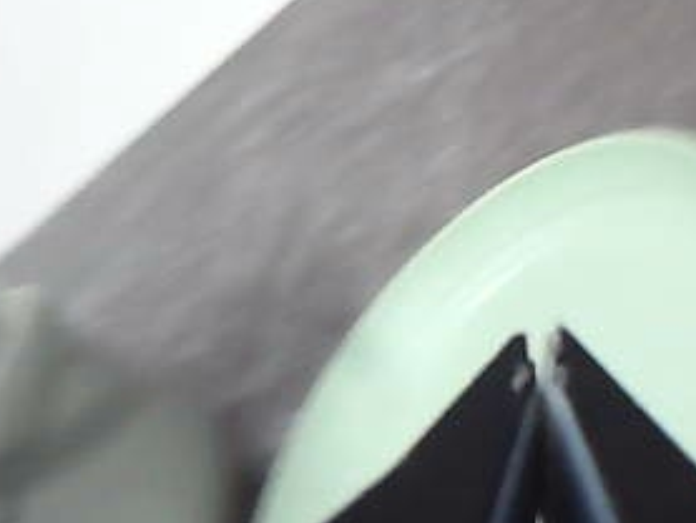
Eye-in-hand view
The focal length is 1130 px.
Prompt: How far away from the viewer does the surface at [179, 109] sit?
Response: 37.2 in

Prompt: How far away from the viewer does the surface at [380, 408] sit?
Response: 15.6 in

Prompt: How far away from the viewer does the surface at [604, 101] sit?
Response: 16.4 in

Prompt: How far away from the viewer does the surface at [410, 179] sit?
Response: 20.4 in

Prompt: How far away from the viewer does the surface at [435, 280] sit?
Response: 15.7 in

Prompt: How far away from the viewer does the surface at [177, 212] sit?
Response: 30.3 in

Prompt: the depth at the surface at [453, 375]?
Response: 15.1 in

